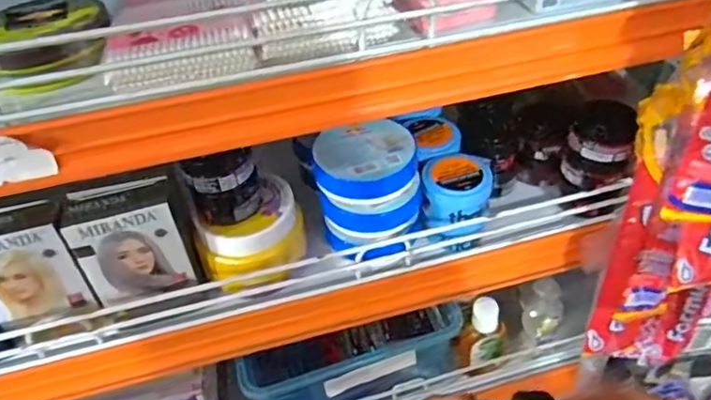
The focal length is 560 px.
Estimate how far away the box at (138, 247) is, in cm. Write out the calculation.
Opposite edges: (74, 257), (188, 227)
True span ~ 8.3 cm
Apparent span = sqrt((188 - 74)**2 + (257 - 227)**2) = 118 px
Depth = focal length * true span / apparent span = 560 * 8.3 / 118 = 39.4 cm
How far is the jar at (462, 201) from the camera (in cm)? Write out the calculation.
Opposite edges: (457, 154), (457, 252)
True span ~ 7.9 cm
Apparent span = 252 - 154 = 98 px
Depth = focal length * true span / apparent span = 560 * 7.9 / 98 = 45.1 cm
